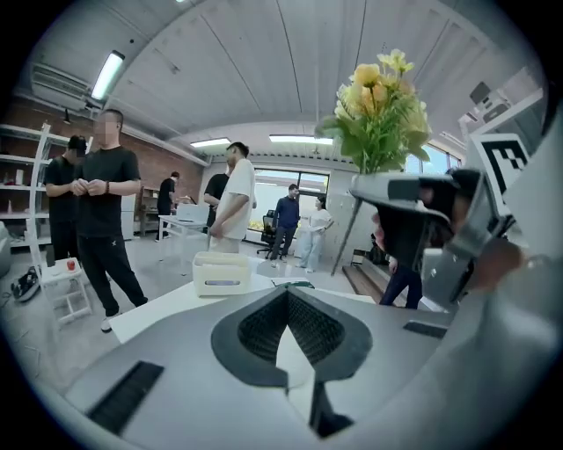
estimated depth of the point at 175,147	2.7 m
